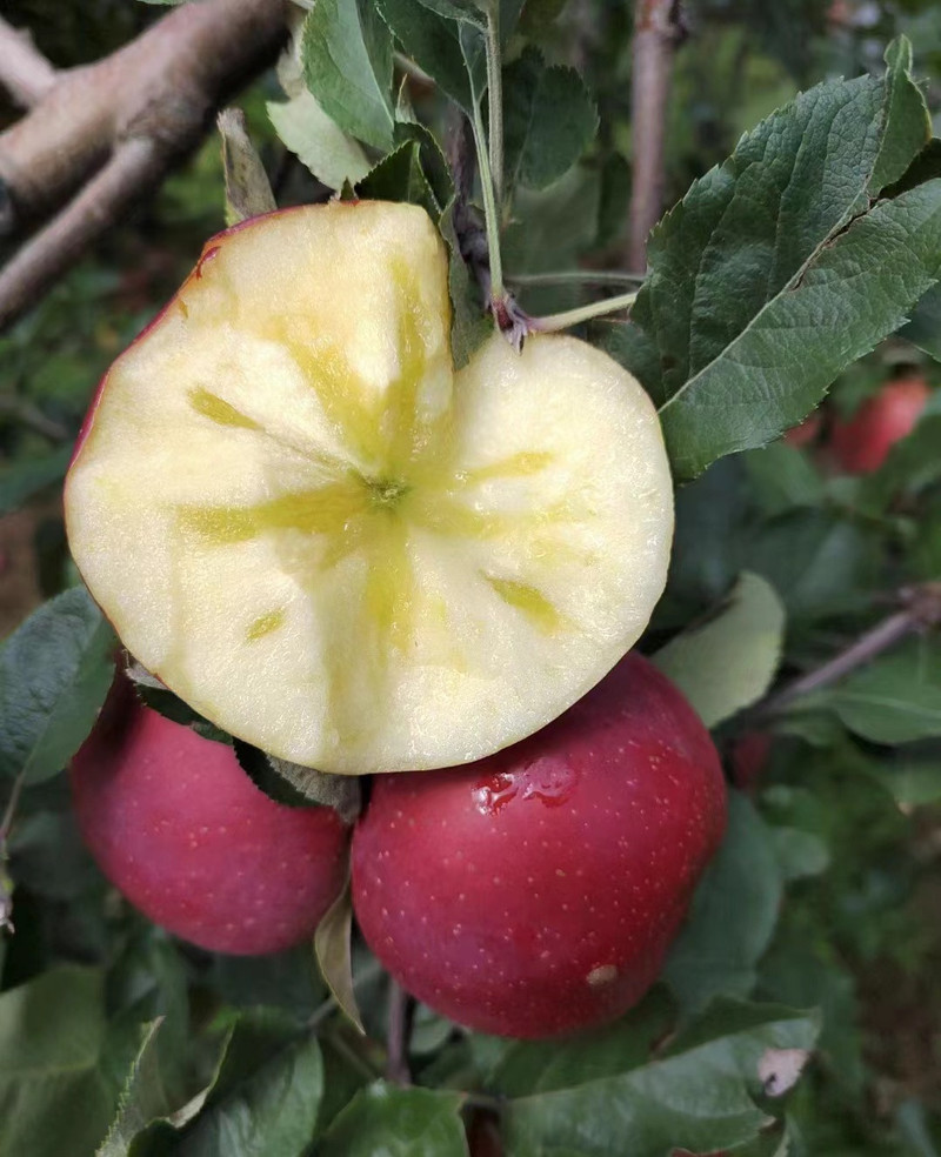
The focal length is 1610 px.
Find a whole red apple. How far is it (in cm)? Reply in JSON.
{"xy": [544, 862], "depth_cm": 26.9}
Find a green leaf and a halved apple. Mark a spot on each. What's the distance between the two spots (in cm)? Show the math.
Green leaf: pixel (783, 271), depth: about 26.4 cm
Halved apple: pixel (367, 502), depth: about 26.5 cm
Offset in the image plane: about 7.8 cm
Depth offset = 26.5 - 26.4 = 0.1 cm
Total distance = sqrt(offset in the image plane^2 + depth offset^2) = sqrt(7.8^2 + 0.1^2) = 7.8 cm
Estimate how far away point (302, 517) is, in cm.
26.1
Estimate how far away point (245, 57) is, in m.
0.340
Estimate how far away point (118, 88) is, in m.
0.339
